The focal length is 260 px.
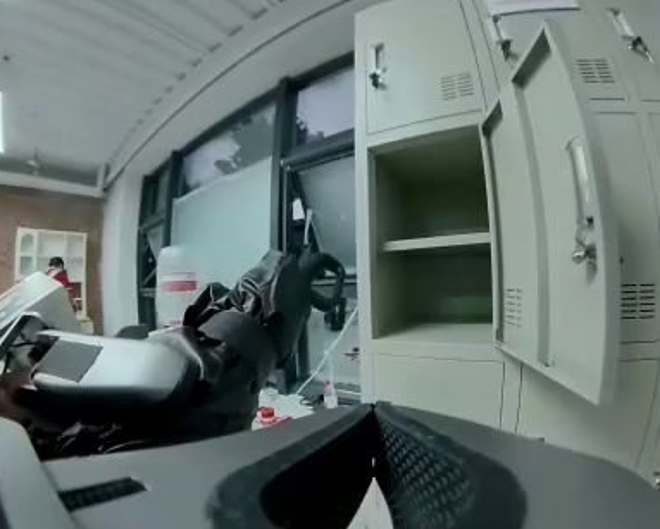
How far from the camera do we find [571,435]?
27.9cm

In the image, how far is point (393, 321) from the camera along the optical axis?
60.1 cm

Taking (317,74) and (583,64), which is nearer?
(583,64)

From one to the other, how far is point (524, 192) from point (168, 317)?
5.205 ft

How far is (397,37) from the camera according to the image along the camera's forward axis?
1.697ft

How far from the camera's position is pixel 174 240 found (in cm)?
264.2

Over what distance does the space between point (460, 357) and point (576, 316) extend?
254 mm

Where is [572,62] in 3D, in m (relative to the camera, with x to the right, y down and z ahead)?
(0.240, -0.218, 0.158)

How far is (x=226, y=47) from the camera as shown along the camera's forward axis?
68.24 inches

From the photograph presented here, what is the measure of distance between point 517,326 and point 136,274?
12.954ft

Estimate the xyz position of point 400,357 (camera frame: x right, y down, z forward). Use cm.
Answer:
(13.4, 18.3, 47.6)

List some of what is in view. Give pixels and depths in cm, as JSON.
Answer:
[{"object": "umbrella", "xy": [252, 312], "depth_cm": 18.4}]

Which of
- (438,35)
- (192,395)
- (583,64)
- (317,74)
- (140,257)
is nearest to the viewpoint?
(192,395)

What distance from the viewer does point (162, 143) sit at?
8.760 feet

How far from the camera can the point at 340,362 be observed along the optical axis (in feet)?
5.256

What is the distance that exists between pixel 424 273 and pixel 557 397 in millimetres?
568

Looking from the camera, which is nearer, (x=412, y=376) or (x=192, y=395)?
(x=192, y=395)

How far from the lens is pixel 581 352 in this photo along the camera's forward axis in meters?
0.174
